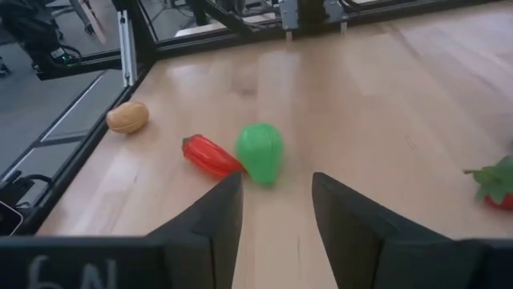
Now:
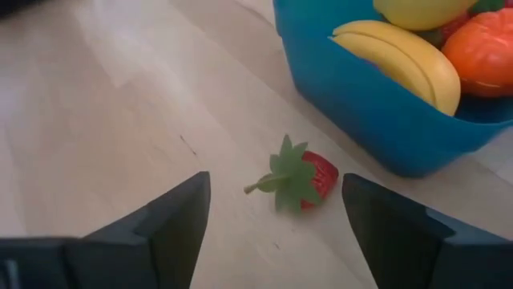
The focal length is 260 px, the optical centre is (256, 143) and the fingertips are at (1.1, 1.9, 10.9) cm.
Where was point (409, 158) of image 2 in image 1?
out of view
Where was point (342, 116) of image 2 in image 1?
out of view
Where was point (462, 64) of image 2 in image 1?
out of view
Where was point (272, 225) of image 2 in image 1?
[467, 208]
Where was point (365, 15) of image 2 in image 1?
out of view
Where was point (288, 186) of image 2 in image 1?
[497, 184]
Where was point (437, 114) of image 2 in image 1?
out of view
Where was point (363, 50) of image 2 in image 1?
out of view
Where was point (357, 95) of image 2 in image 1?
out of view
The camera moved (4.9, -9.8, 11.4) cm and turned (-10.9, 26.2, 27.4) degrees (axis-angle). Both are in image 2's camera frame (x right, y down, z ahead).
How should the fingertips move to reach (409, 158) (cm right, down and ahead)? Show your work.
In image 1: out of view, so can't triangulate
Depth by eye ≈ 13.0 cm
Right of the camera = (x − centre x) × depth ÷ focal length = (409 − 256) × 13.0 ÷ 260 = 7.7 cm
Down from the camera = (y − centre y) × depth ÷ focal length = (158 − 143) × 13.0 ÷ 260 = 0.8 cm
From the fingertips = (right, down, depth) − fingertips = (7.7, 0.8, 13.0) − (1.1, 1.9, 10.9) = (6.6, -1.1, 2.1) cm
Between the fingers? no
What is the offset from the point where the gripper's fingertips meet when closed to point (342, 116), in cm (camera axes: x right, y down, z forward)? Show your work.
In image 1: out of view, so can't triangulate
Depth by eye ≈ 15.5 cm
Right of the camera = (x − centre x) × depth ÷ focal length = (342 − 256) × 15.5 ÷ 260 = 5.1 cm
Down from the camera = (y − centre y) × depth ÷ focal length = (116 − 143) × 15.5 ÷ 260 = -1.6 cm
From the fingertips = (right, down, depth) − fingertips = (5.1, -1.6, 15.5) − (1.1, 1.9, 10.9) = (4.0, -3.5, 4.6) cm
Between the fingers? no
